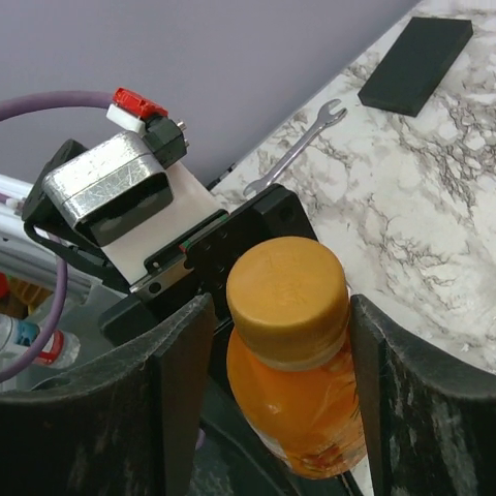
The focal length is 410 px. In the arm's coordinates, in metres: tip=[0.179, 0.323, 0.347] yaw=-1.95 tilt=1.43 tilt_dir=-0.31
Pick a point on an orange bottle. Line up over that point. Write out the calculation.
Orange bottle: pixel (290, 369)
Spot straight below the gripper: (447, 419)
Error right in the image ≈ 0.006 m (measured in the arm's xy plane; from this camera angle, the point appears left of the landing spot)
Error up in the image ≈ -0.025 m (measured in the arm's xy plane; from this camera angle, the point appears above the landing spot)
Image right, in the arm's axes = (cos(yaw), sin(yaw)) = (cos(-1.95), sin(-1.95)) = (-0.370, -0.929)
Image up, in the arm's axes = (-sin(yaw), cos(yaw)) = (0.929, -0.370)
Move = error right × image right + error up × image up = 0.006 × (-0.370, -0.929) + (-0.025) × (0.929, -0.370) = (-0.025, 0.004) m
Target = tip + move = (0.179, 0.323) + (-0.025, 0.004) = (0.154, 0.327) m
Length of the move = √((-0.025)² + 0.004²) = 0.025 m
Lined up before moving (within 0.02 m)? 0.025 ≥ 0.02, so no
